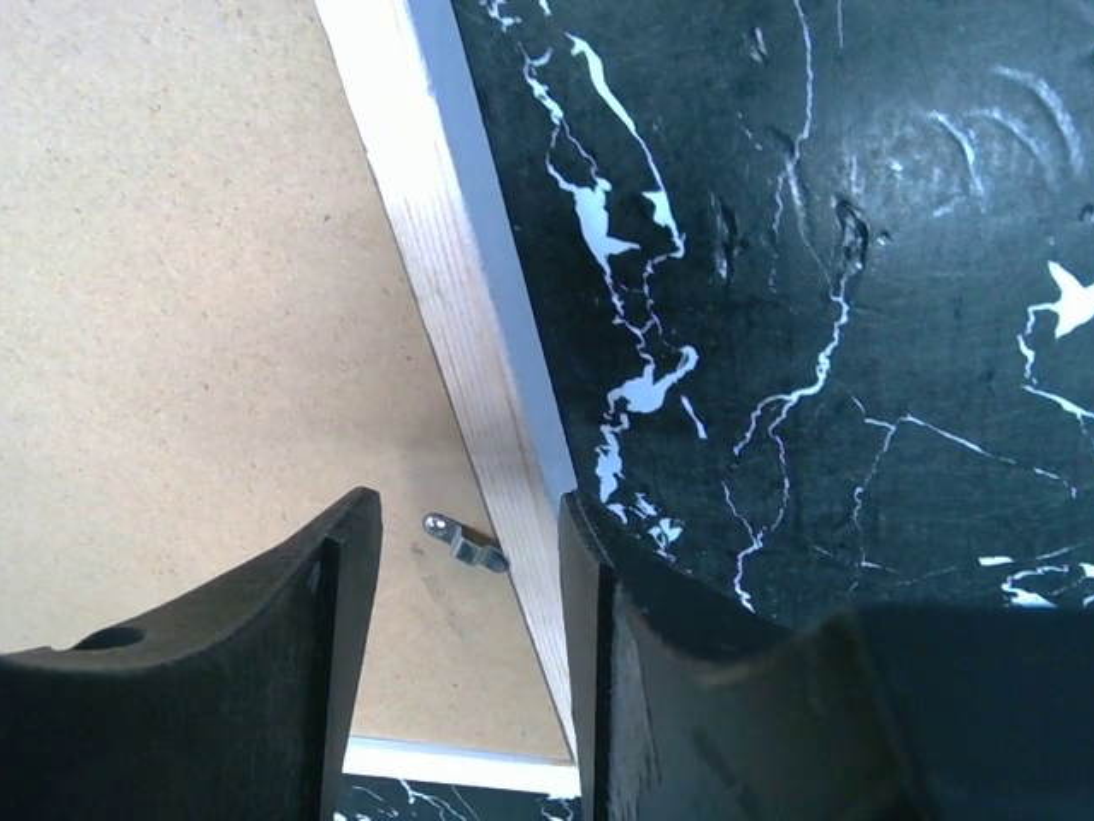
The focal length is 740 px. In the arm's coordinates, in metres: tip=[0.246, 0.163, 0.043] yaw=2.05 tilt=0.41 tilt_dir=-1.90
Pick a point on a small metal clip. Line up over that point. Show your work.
Small metal clip: at (474, 548)
Going straight down, the gripper lands at: (497, 441)
Gap right in the picture ≈ -0.006 m
Gap up in the picture ≈ -0.034 m
Picture right, in the arm's axes = (cos(yaw), sin(yaw)) = (cos(2.05), sin(2.05)) = (-0.461, 0.887)
Picture up, in the arm's axes = (-sin(yaw), cos(yaw)) = (-0.887, -0.461)
Move = gap right × picture right + gap up × picture up = -0.006 × (-0.461, 0.887) + (-0.034) × (-0.887, -0.461) = (0.033, 0.010) m
Target = tip + move = (0.246, 0.163) + (0.033, 0.010) = (0.279, 0.173) m
Length of the move = √(0.033² + 0.010²) = 0.034 m
Lined up already (within 0.02 m)? 0.034 ≥ 0.02, so no
